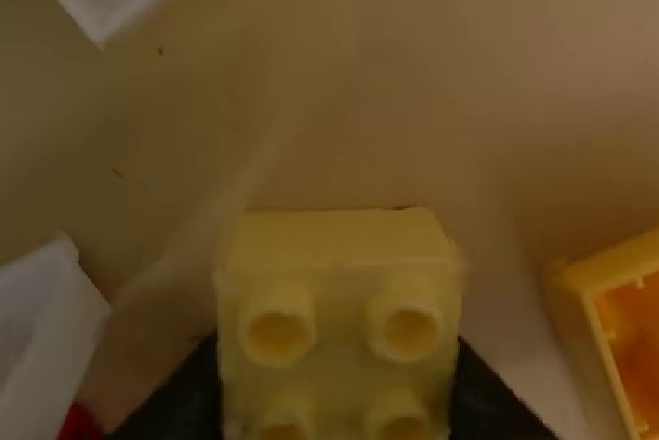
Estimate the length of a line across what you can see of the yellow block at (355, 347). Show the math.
Actual size ≈ 3.2 cm
Edges: (219, 351), (457, 345)
Apparent size = √((457 − 219)² + (351 − 345)²) = 238 px
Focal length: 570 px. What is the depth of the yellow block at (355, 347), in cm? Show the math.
Depth = focal length × actual size ÷ apparent size = 570 × 3.2 ÷ 238 = 7.7 cm
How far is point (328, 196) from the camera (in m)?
0.090
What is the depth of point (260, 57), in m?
0.083
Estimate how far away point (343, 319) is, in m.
0.074
